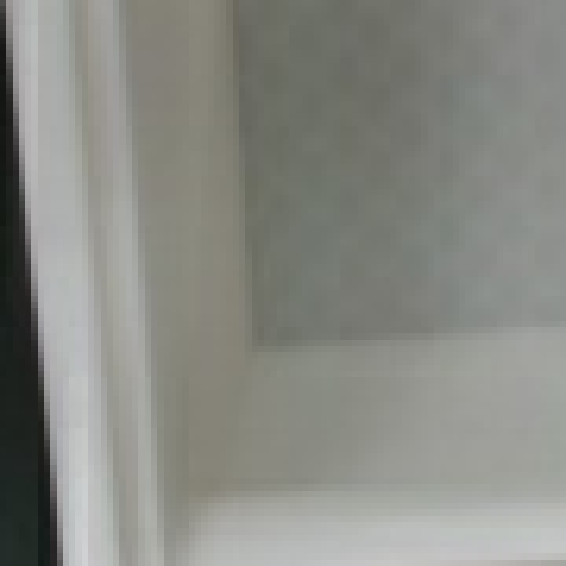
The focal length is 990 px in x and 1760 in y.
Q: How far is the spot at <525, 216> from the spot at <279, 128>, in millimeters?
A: 42mm
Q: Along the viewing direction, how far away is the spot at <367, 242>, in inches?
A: 6.6in
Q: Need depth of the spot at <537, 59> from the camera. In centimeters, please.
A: 15.8cm
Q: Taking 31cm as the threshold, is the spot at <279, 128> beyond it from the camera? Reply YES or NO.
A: NO
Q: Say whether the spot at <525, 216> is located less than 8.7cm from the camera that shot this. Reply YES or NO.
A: NO
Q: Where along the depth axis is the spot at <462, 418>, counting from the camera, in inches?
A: 6.2in
